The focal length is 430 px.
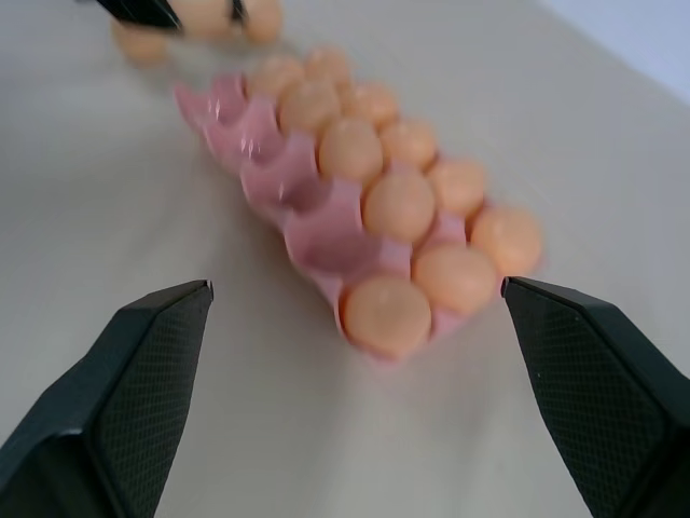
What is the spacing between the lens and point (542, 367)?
8.5 centimetres

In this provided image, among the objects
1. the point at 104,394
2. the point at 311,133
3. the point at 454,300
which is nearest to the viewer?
the point at 104,394

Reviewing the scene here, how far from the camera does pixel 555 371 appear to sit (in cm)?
8.0

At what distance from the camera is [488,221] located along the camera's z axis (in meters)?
0.25

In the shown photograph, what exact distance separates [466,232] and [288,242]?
0.11 meters

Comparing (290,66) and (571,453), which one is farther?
(290,66)

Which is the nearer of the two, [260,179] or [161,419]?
[161,419]

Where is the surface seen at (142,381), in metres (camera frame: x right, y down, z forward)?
(-0.031, 0.019, 0.066)

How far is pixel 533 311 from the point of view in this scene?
89mm

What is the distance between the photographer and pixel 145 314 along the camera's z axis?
0.07 m

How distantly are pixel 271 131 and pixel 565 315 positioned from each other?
234 millimetres

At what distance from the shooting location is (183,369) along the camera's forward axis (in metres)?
0.08

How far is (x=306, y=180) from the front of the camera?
0.838ft

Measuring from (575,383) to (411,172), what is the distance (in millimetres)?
184

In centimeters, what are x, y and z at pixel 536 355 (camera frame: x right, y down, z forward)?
(4.1, 2.0, 8.8)

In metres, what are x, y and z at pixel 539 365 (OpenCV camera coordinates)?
(0.041, 0.022, 0.086)

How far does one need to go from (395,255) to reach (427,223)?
1.33 inches

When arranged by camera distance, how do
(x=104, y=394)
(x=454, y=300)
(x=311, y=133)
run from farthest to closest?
1. (x=311, y=133)
2. (x=454, y=300)
3. (x=104, y=394)

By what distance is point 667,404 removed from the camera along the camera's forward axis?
0.06m

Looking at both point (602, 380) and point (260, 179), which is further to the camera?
point (260, 179)

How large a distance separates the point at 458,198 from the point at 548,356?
0.19 meters

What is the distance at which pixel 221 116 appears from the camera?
281 millimetres

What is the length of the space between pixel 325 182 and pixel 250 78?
0.11 m
